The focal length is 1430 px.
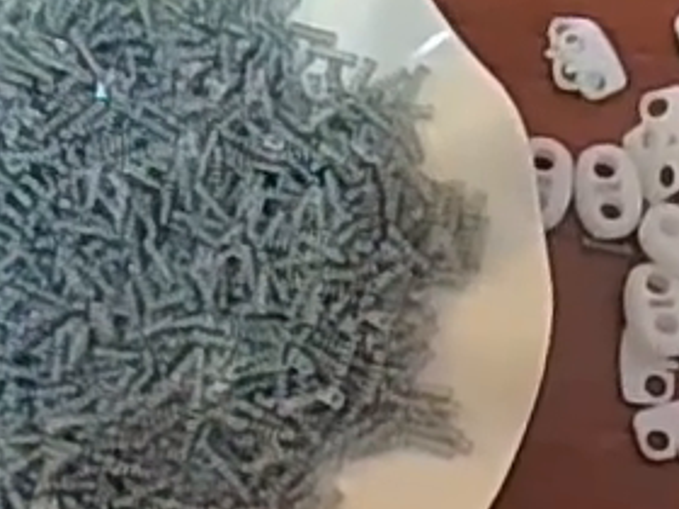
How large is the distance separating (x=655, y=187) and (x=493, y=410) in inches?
2.75

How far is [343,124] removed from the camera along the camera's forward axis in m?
0.321

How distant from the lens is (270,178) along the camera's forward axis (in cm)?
31.8

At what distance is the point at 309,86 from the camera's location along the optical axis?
1.070 ft

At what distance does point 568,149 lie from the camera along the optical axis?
1.094ft

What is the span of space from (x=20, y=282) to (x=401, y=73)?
0.096 metres

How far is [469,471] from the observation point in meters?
0.299

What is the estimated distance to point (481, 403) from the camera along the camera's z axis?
11.86 inches

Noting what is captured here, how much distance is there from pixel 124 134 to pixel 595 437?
12.4 cm

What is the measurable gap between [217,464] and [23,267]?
0.060 metres

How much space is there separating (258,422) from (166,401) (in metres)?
0.020

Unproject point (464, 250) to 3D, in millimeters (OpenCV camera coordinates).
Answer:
(27, -1, 312)

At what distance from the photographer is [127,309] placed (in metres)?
0.317

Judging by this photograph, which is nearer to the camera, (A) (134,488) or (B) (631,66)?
(A) (134,488)

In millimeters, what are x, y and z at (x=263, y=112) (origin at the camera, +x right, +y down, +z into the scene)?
(-17, -31, 321)

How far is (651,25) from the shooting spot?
34.4 cm

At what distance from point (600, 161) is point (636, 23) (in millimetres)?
38

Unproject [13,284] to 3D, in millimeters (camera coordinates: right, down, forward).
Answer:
(-70, 7, 316)

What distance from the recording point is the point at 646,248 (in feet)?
1.060
